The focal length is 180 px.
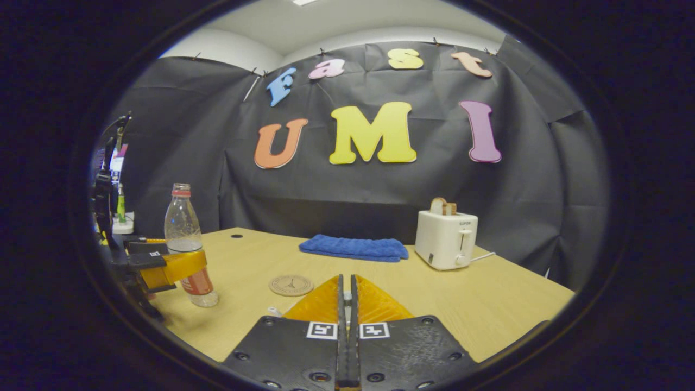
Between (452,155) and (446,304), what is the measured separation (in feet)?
1.93

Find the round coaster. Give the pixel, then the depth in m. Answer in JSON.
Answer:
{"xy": [291, 284], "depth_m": 0.339}

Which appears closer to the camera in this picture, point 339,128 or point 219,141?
point 339,128

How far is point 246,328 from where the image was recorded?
171 millimetres

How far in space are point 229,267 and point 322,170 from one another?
0.58 m

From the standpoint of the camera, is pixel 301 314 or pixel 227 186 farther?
pixel 227 186

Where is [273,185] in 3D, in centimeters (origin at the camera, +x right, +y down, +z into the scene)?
(-36.5, -15.2, 84.2)

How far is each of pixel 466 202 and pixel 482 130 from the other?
35.6cm

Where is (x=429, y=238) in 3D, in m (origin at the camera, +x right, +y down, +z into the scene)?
(0.249, 0.088, 0.491)

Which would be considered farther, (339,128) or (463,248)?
(339,128)

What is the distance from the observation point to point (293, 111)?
0.83m

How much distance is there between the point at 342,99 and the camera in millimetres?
727

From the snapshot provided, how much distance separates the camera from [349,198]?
728 millimetres

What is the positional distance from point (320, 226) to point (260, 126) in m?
0.79

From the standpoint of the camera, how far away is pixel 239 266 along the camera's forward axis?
1.314ft

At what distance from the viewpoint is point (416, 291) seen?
0.32 meters

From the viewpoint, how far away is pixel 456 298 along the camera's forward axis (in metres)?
0.27

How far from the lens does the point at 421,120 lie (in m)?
0.60
